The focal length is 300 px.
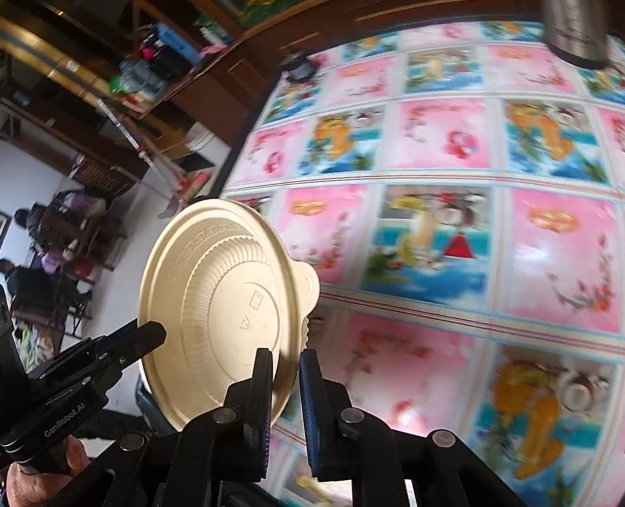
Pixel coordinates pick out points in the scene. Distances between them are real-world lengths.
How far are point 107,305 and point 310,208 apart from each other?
2.984 metres

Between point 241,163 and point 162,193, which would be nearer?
point 241,163

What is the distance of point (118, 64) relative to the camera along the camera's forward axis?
4.888ft

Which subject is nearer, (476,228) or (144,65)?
(476,228)

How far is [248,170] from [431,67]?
1.194 feet

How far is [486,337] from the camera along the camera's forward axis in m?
0.217

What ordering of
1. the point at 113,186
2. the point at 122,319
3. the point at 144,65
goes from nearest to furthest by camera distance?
1. the point at 144,65
2. the point at 122,319
3. the point at 113,186

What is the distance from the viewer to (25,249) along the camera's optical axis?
9.712 feet

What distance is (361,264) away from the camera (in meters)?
0.314

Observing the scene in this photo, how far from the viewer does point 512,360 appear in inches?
7.72

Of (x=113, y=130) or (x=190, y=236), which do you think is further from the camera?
(x=113, y=130)

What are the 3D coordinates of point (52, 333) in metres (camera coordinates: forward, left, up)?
(2.841, 3.542, -1.043)

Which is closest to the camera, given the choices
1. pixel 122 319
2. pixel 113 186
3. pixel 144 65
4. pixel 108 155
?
pixel 144 65

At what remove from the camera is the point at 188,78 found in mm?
1343

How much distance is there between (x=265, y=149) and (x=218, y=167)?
6.251 ft

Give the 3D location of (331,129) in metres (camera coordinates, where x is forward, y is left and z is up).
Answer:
(0.439, -0.032, 0.194)

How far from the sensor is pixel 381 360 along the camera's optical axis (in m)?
0.258

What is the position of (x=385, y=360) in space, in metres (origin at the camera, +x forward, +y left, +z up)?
(0.256, -0.068, -0.096)

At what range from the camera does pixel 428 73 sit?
383 mm

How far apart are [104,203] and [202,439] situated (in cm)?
368.7

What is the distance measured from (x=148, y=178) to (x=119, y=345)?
3.716m

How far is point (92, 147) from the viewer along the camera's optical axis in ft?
9.419

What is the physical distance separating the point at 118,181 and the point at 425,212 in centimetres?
423.0
